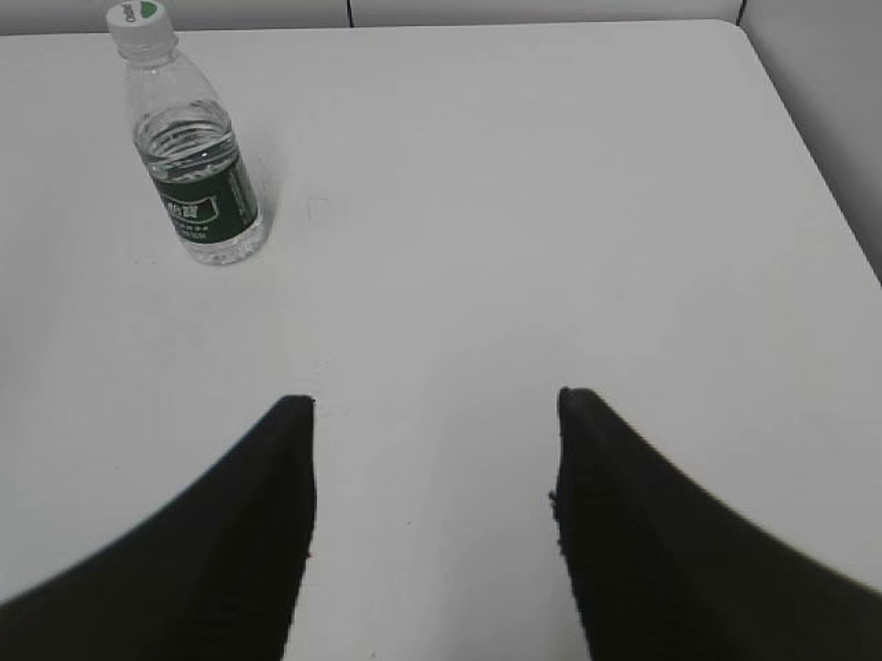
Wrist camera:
Give the sideways, vertical and forward/back distances from the fingertips to the bottle.
A: 13.2 cm to the right, 0.8 cm up, 27.5 cm forward
B: 13.2 cm to the left, 0.8 cm up, 27.5 cm forward
=> B
left shift needed to align gripper with the white cap?
A: No
B: Yes
=> B
For alignment with the white cap, how much vertical motion in the tool frame does the gripper need?
A: 6.1 cm up
B: 6.1 cm down
=> A
Is the white cap still farther away than 40 cm along the line the tool tip is pointing?
A: No
B: Yes
=> A
